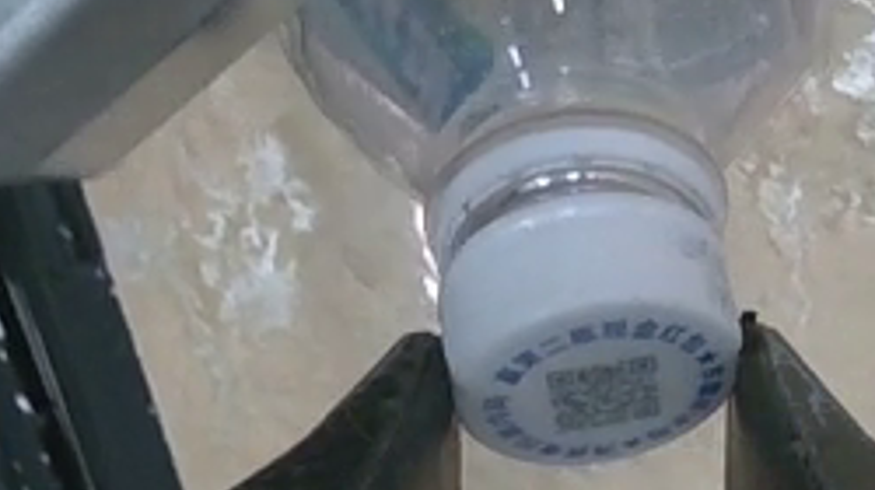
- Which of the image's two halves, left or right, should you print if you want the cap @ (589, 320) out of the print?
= left
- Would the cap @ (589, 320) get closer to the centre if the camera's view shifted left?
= no
